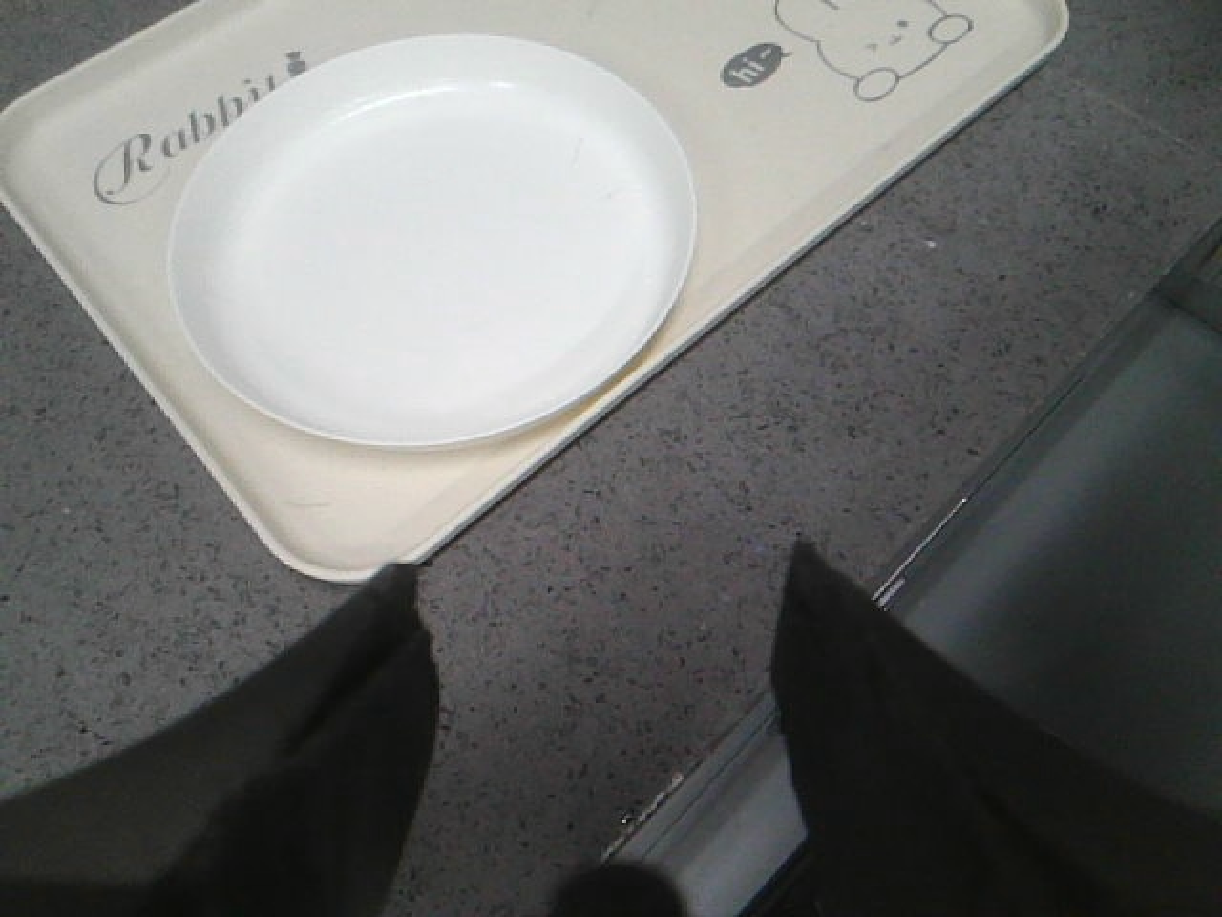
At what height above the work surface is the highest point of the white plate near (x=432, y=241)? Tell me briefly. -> Its top is 0.019 m up.
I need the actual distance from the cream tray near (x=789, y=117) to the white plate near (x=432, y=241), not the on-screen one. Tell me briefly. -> It comes to 0.150 m.
